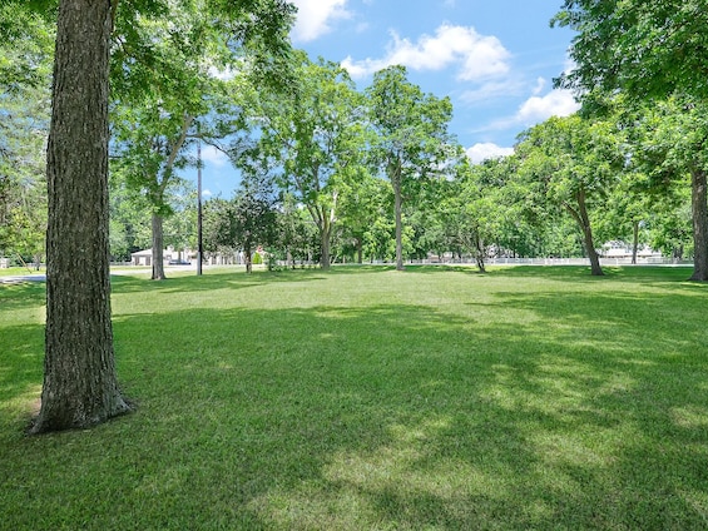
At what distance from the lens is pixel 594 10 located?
8085 millimetres

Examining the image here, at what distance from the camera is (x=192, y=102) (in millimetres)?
7808

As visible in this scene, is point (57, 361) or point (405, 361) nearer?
point (57, 361)

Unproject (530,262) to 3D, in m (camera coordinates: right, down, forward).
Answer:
(23.75, -0.42, 54.82)

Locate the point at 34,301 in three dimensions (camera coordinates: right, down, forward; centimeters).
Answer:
(-1090, 122, 1332)

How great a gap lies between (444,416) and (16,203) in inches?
632

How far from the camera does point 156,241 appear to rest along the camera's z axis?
23449 mm

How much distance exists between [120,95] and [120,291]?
1220 cm

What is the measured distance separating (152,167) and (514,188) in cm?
2080

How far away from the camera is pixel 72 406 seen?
140 inches

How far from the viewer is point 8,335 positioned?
7.47 meters

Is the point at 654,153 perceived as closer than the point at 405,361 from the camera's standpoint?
No

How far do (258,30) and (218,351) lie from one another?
5.63 m

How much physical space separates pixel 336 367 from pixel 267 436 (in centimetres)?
199

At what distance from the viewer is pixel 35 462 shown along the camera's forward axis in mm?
2943

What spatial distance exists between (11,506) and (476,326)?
708 centimetres

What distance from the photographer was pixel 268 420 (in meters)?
3.65

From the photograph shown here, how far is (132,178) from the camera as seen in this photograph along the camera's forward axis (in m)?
19.7

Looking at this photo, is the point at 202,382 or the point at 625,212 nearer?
the point at 202,382

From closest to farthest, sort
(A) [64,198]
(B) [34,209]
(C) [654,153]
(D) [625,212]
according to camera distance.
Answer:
(A) [64,198], (B) [34,209], (C) [654,153], (D) [625,212]

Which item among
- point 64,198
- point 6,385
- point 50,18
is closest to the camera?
point 64,198

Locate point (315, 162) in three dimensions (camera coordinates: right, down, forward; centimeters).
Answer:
(-307, -812, 3143)

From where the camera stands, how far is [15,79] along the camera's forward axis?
8.30 m
